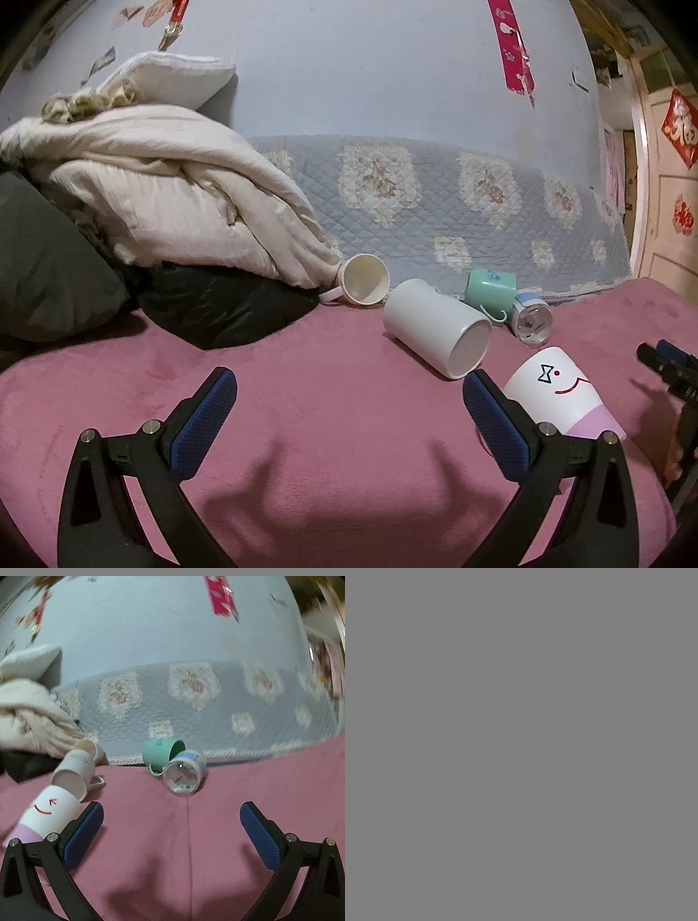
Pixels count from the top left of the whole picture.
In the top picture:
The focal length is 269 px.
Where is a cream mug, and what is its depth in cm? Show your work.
Position in the image: (364, 286)
Endpoints: (353, 304), (357, 254)
Size in the image = √((357 - 353)² + (304 - 254)²) = 50 px
Actual size ≈ 8.1 cm
Depth = focal length · actual size / size in the image = 269 · 8.1 / 50 = 43.6 cm
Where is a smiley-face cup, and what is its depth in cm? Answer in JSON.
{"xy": [563, 397], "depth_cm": 13.5}
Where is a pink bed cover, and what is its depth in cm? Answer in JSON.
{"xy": [332, 411], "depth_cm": 20.8}
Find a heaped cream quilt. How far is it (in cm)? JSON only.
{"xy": [175, 197], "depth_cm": 26.2}
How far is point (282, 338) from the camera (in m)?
0.323
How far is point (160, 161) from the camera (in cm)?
25.4
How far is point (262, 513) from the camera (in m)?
0.111
